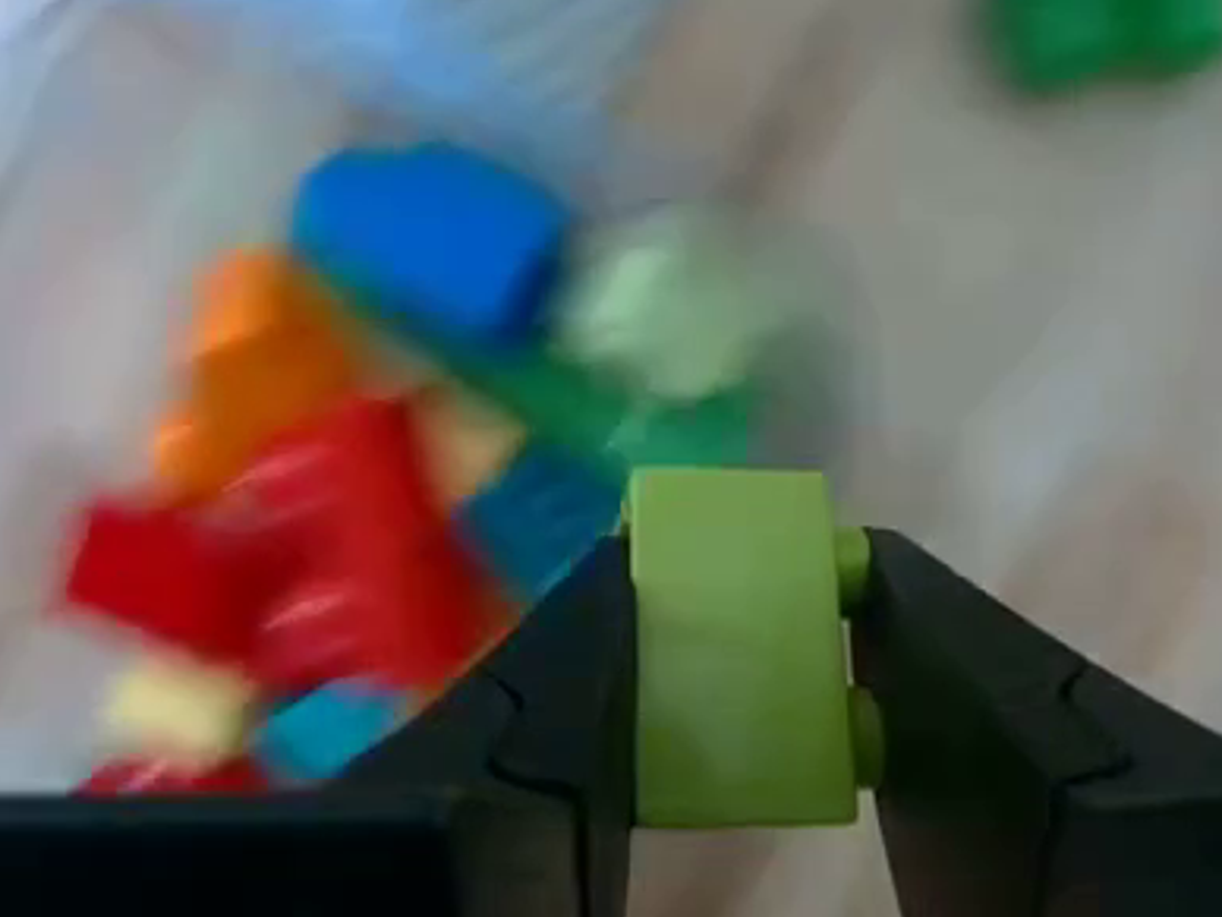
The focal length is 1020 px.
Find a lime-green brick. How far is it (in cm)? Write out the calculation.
Position in the image: (748, 748)
Endpoints: (737, 471), (747, 824)
Span in the image = sqrt((747 - 737)**2 + (824 - 471)**2) = 353 px
True span ~ 3.1 cm
Distance = focal length * true span / span in the image = 1020 * 3.1 / 353 = 9.0 cm
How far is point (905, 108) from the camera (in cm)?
27.3
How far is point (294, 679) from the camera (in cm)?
22.5
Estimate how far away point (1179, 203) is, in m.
0.261
